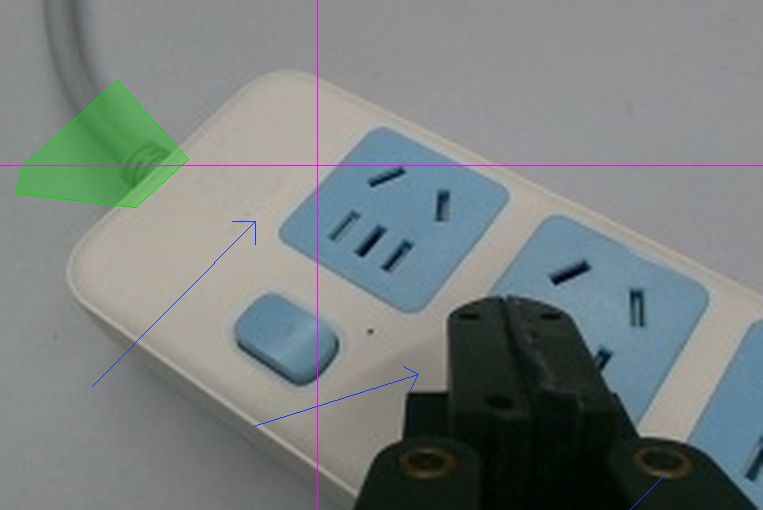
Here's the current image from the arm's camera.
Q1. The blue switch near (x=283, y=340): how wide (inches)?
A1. 0.4 inches

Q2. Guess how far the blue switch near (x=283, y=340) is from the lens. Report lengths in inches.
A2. 4.7 inches

